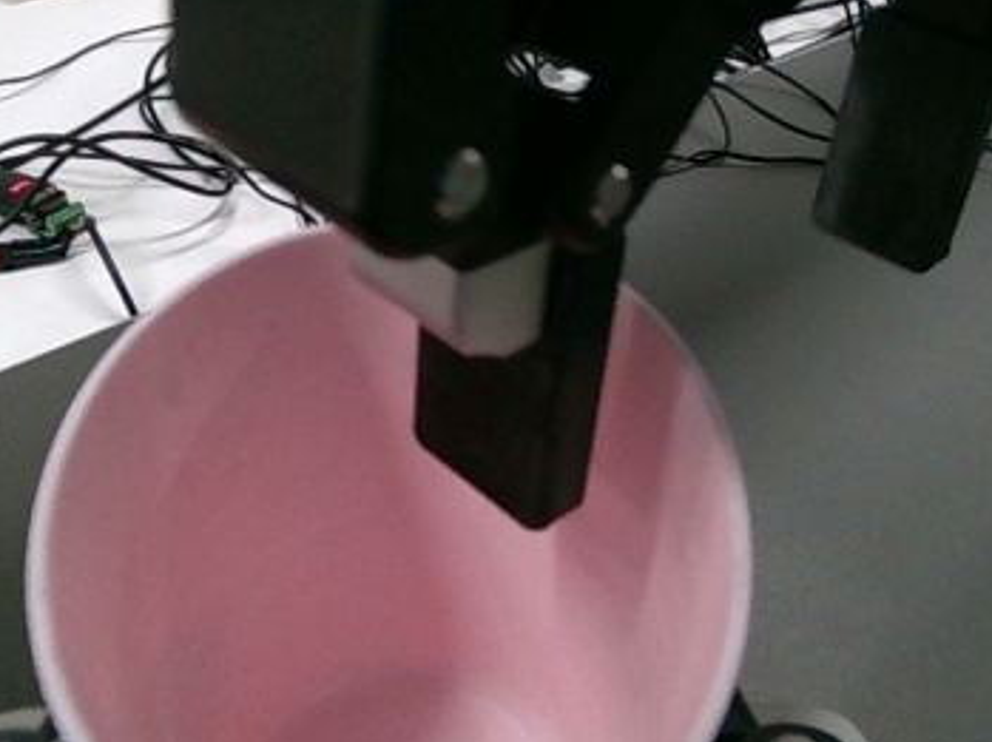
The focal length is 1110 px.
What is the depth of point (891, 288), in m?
0.684
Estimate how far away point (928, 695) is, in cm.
45.2
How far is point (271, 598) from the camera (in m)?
0.170
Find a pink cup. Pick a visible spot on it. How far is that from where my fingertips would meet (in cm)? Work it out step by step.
Where the fingertips would meet: at (414, 687), depth ~ 16.4 cm
Pink cup: at (365, 706), depth ~ 18.7 cm
Ahead = object depth - fingertip depth = 18.7 - 16.4 = 2.3 cm
Right of the fingertips ~ -1.0 cm
Down from the fingertips ~ 1.2 cm
Total distance = sqrt(ahead**2 + right**2 + down**2) = sqrt(2.3**2 + (-1.0)**2 + 1.2**2) = 2.8 cm
